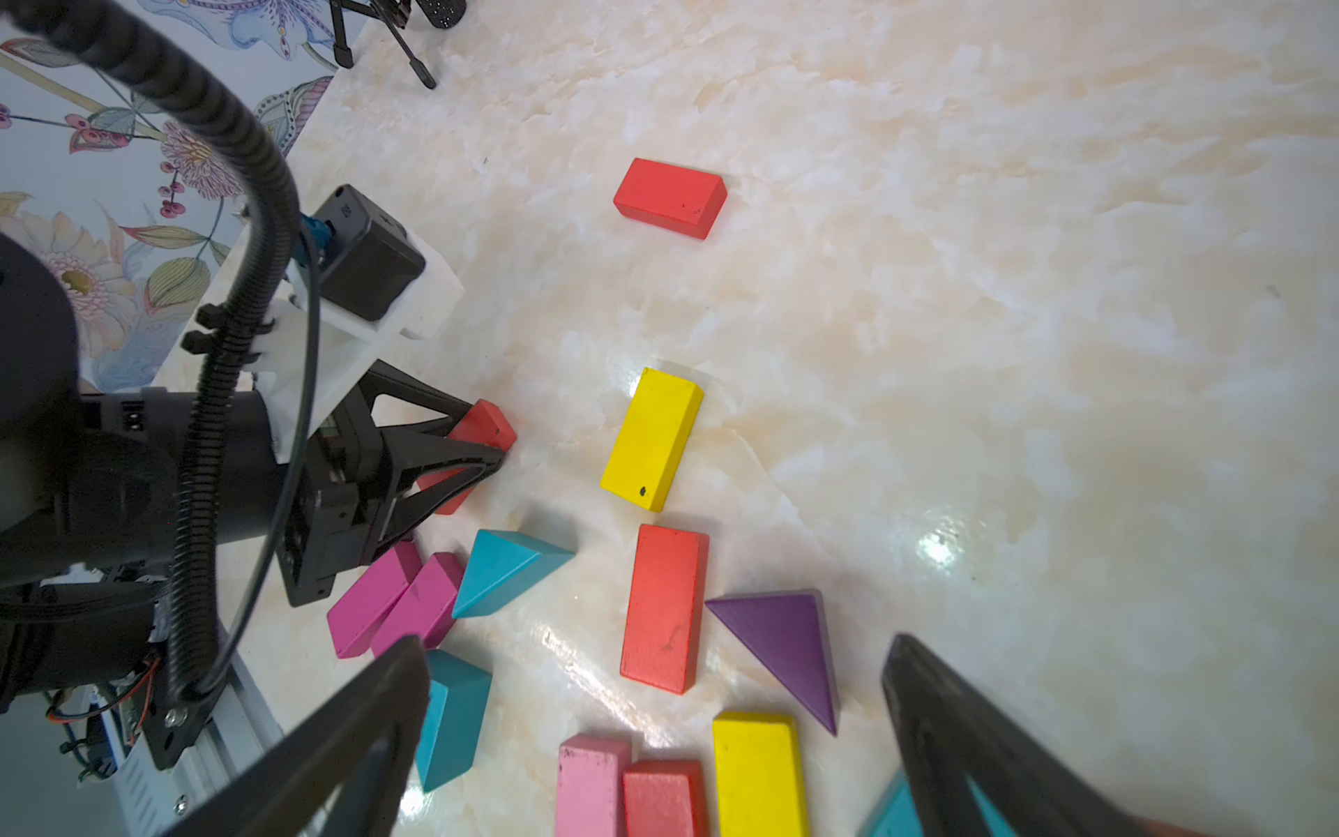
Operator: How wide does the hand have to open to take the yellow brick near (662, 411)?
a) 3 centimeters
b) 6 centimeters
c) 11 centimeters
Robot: a
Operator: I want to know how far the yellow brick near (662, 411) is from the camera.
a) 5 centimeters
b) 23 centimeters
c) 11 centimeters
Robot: b
